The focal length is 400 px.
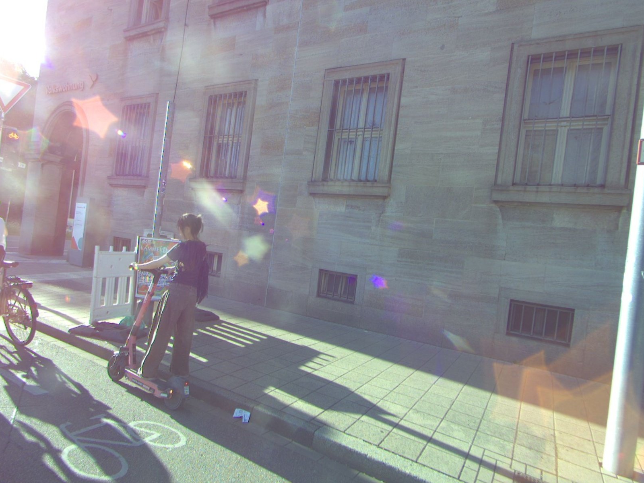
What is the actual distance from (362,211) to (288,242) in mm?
1690

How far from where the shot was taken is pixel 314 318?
25.3 feet

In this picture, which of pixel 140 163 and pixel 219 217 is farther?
pixel 140 163

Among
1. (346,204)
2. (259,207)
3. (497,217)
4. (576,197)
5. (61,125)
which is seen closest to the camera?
(576,197)

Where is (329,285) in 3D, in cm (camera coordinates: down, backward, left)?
(85, -788, -14)

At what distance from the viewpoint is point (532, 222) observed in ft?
20.1

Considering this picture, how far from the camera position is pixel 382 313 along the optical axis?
7080mm

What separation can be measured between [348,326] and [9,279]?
5.17 m

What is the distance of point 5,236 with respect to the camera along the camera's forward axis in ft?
15.5

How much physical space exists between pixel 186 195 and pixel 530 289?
7.60 metres

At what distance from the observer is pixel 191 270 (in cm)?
381

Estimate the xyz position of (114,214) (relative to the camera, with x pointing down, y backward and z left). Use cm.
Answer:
(-73, -1100, 589)

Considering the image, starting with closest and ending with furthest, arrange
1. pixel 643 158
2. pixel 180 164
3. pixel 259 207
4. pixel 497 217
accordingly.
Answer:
pixel 643 158
pixel 497 217
pixel 259 207
pixel 180 164

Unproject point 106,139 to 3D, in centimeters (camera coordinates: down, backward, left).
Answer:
(-290, -1145, 636)

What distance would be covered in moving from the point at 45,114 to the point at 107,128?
12.3ft

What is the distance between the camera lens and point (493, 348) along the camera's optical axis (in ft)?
20.4

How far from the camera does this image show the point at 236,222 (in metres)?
8.86

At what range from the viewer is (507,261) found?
6.24 m

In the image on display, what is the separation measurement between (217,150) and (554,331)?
749 centimetres

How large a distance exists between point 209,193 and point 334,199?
3325mm

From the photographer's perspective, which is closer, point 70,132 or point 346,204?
point 346,204

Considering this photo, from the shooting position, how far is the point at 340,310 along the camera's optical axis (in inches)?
294

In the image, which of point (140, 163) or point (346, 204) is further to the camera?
point (140, 163)
